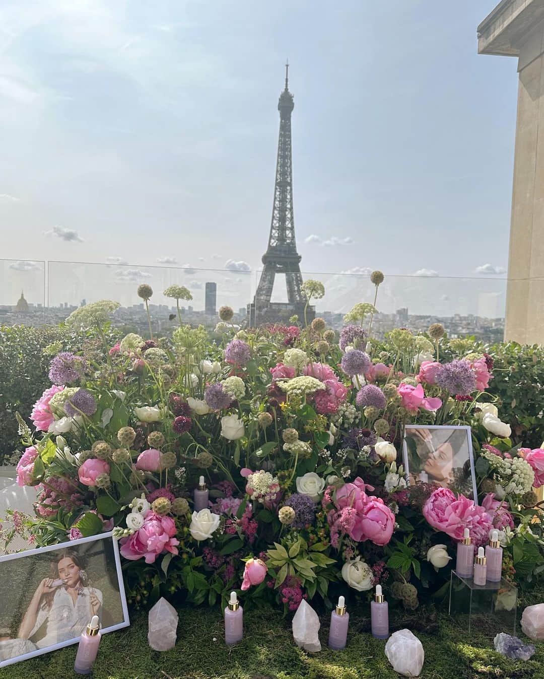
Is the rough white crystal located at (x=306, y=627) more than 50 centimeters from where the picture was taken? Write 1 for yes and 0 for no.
1
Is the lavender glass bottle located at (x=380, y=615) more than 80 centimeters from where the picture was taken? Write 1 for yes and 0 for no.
1
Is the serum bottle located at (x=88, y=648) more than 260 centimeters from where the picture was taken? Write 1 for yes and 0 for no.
0
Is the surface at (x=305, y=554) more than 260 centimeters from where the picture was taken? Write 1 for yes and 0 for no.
0
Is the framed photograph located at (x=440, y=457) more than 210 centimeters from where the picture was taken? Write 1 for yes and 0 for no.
0
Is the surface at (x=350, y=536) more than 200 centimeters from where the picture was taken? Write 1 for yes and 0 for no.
0
